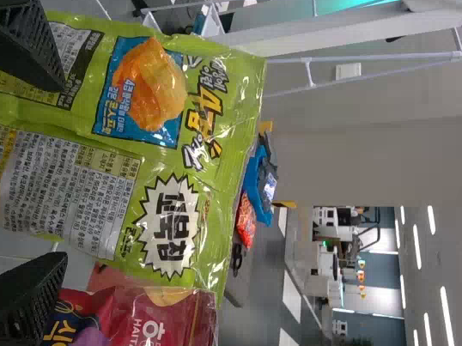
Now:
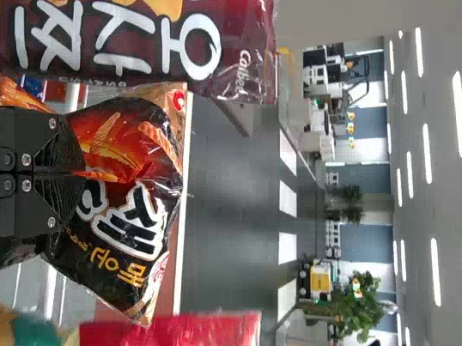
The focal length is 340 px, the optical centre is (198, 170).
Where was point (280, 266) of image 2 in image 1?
out of view
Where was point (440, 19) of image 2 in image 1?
[454, 200]
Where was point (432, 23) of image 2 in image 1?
[446, 202]
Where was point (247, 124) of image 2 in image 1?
[241, 290]
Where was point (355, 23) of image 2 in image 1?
[366, 190]
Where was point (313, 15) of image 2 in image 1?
[322, 176]
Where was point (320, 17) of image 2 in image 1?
[330, 179]
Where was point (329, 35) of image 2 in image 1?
[338, 196]
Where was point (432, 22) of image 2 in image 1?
[446, 202]
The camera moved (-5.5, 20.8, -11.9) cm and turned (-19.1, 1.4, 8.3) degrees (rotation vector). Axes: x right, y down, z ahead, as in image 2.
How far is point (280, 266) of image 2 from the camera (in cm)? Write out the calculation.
Same point in image 1: out of view, so can't triangulate
Estimated depth ≈ 511.7 cm
